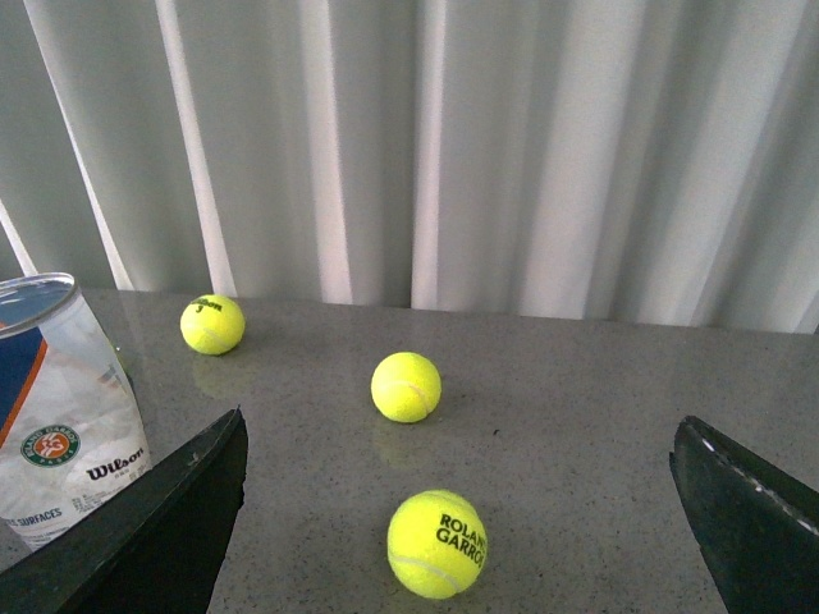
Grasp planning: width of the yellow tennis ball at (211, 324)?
Roughly 6.7 centimeters.

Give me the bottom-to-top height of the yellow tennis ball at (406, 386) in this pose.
Roughly 6.3 centimeters.

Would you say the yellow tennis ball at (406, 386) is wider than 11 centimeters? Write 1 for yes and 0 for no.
0

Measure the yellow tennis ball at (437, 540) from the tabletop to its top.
Roughly 6.7 centimeters.

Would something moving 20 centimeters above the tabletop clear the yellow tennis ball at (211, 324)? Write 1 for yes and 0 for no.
1

